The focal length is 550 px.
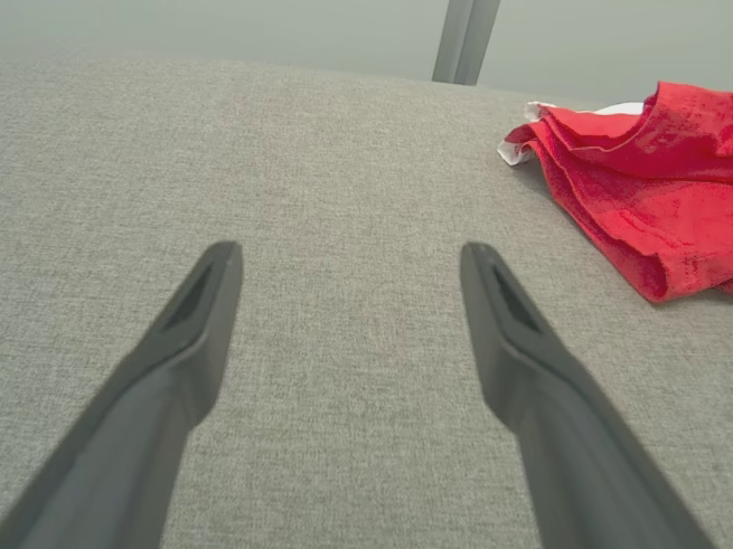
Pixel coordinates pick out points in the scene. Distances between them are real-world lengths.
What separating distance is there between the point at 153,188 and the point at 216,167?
35mm

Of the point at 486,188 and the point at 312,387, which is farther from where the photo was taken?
the point at 486,188

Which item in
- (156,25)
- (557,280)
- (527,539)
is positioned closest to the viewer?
(527,539)

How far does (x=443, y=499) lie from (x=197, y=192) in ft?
0.563

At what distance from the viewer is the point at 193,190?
25.8cm

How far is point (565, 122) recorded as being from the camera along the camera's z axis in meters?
0.287

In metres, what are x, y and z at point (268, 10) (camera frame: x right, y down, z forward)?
(-0.121, -0.327, 0.645)

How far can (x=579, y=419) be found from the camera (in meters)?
0.076

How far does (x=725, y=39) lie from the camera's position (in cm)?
71.9

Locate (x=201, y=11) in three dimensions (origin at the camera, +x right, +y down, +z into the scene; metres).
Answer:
(-0.202, -0.325, 0.638)

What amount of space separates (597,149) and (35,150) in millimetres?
285

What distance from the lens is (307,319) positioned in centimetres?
21.3

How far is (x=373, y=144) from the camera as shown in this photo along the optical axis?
12.35 inches

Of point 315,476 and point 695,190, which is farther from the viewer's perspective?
point 695,190

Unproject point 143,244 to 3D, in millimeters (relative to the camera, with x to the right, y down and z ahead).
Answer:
(-95, -13, 227)

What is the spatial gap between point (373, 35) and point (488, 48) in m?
0.159

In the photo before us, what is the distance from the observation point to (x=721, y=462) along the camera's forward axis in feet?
0.650

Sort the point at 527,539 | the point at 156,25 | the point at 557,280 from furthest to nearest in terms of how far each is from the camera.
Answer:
the point at 156,25 → the point at 557,280 → the point at 527,539

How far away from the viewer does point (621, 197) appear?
279 mm

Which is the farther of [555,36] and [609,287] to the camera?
[555,36]

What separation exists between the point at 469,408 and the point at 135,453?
0.479ft

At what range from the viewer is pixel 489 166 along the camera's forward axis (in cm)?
31.5
